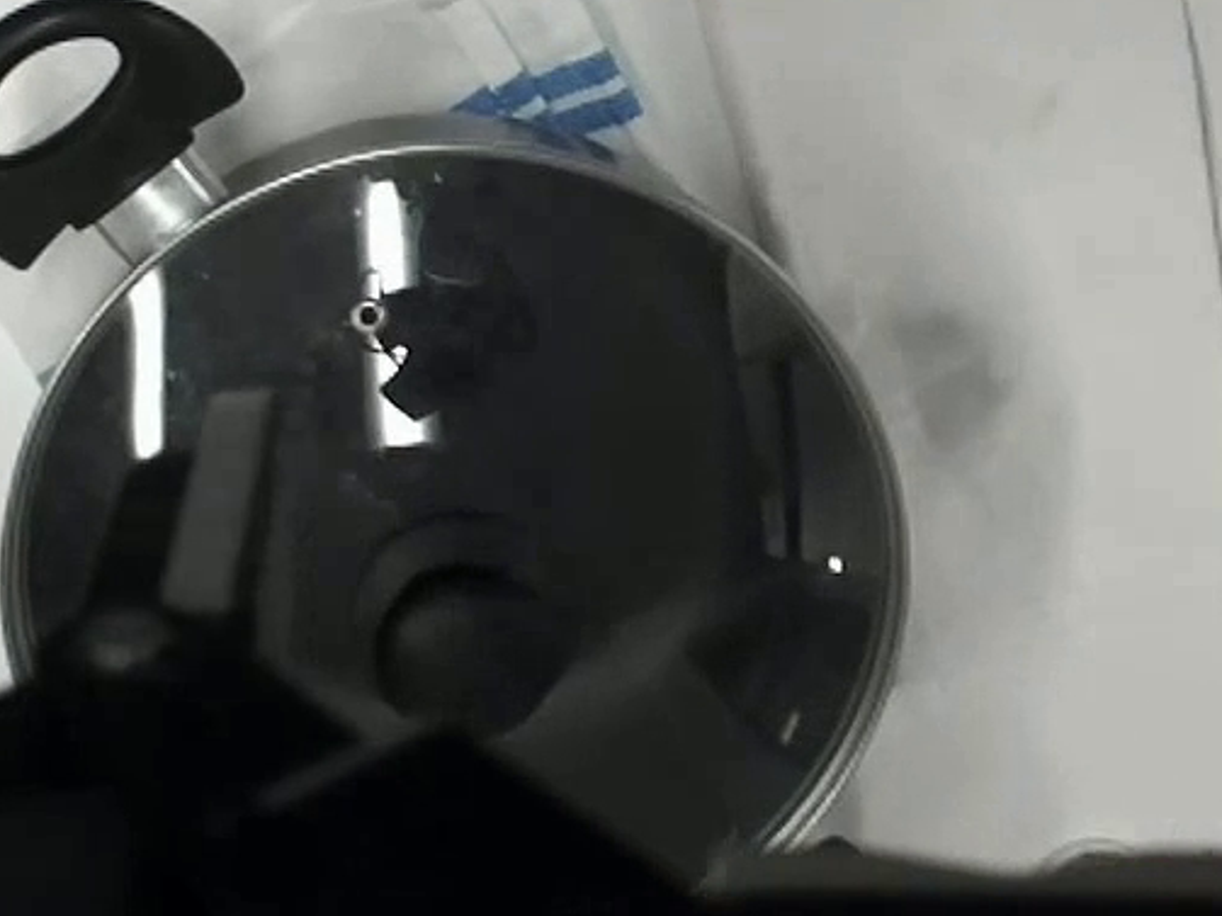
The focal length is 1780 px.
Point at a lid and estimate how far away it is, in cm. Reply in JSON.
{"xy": [581, 530], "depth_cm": 47.7}
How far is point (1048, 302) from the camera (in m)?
0.582
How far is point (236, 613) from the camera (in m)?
0.122
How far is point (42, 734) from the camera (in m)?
0.112
